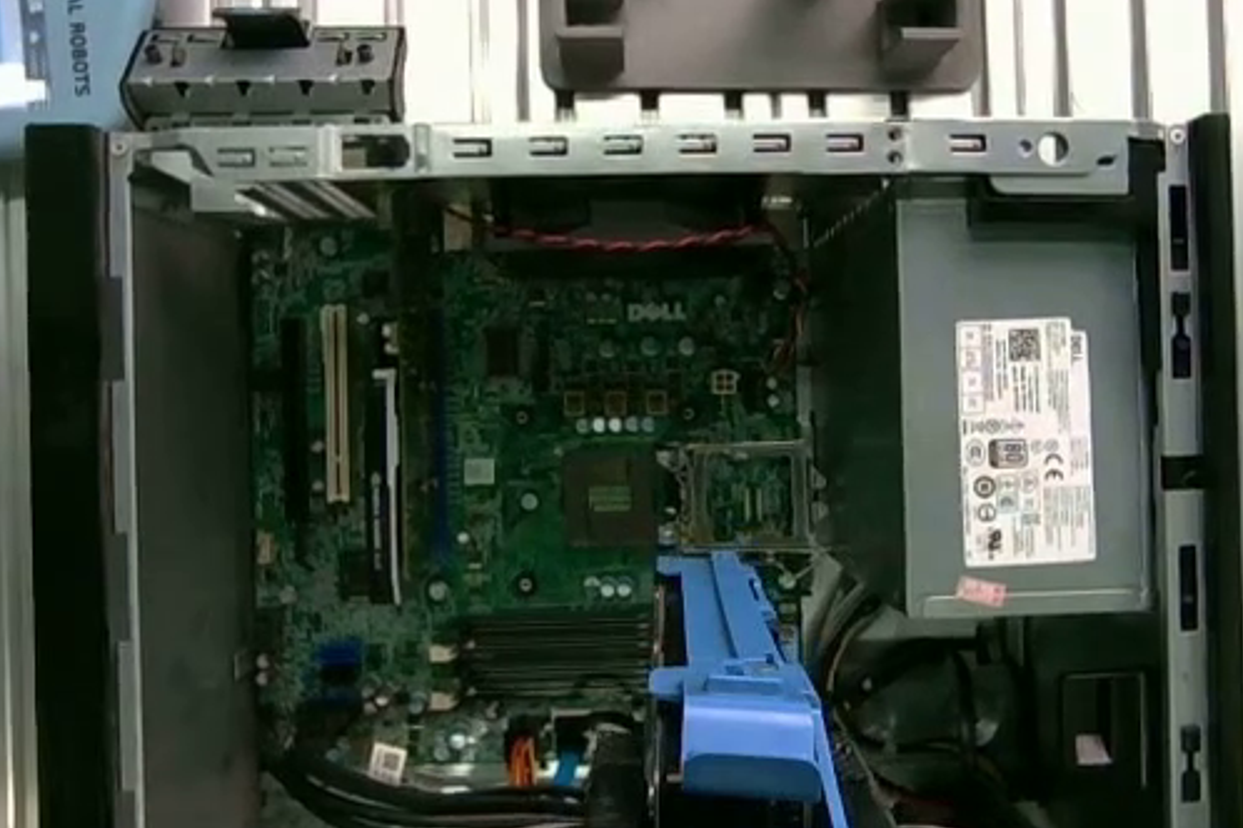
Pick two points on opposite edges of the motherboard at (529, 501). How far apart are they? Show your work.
Real size ≈ 24.4 cm
Endpoints: (256, 508), (810, 495)
Size in the image = √((810 - 256)² + (508 - 495)²) = 554 px
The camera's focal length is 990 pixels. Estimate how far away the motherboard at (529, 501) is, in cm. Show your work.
Distance = focal length · real size / size in the image = 990 · 24.4 / 554 = 43.6 cm
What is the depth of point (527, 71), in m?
0.457
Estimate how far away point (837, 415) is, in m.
0.403
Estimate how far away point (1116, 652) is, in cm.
32.9
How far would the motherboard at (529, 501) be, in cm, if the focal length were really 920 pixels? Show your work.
Distance = focal length · real size / size in the image = 920 · 24.4 / 554 = 40.5 cm
